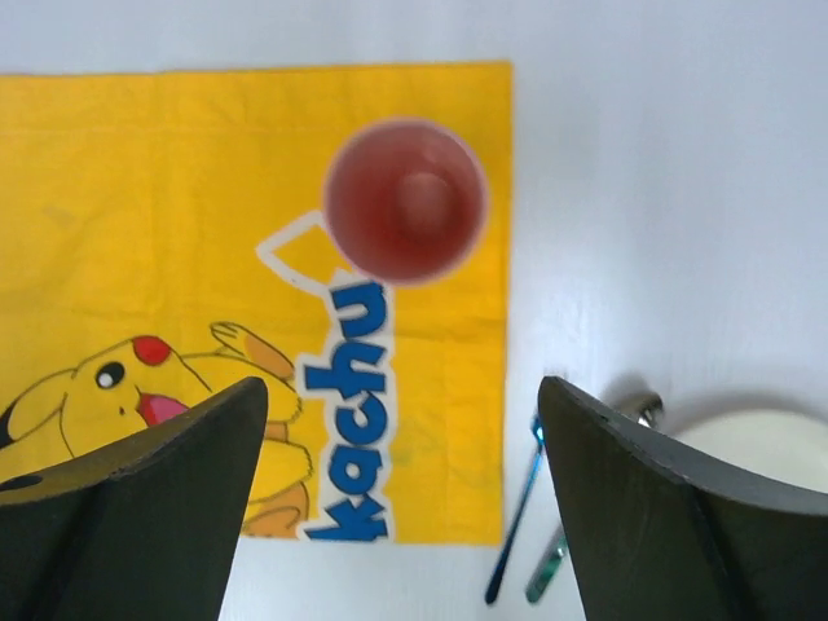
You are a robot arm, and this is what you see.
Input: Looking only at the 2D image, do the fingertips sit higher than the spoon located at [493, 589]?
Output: Yes.
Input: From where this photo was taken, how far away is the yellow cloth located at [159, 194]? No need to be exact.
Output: In this image, the depth of the yellow cloth located at [159, 194] is roughly 40cm.
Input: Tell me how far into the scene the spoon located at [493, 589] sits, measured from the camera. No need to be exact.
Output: The distance from the camera to the spoon located at [493, 589] is 44cm.
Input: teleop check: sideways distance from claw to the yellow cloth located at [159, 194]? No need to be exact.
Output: To be in line with the yellow cloth located at [159, 194], the fingertips should slide 20cm to the left.
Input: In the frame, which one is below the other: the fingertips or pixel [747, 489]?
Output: In the frame, pixel [747, 489] is below the fingertips.
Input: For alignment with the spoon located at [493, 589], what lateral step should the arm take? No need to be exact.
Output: For the fingers to line up with the spoon located at [493, 589], the hand should shift 7cm to the right.
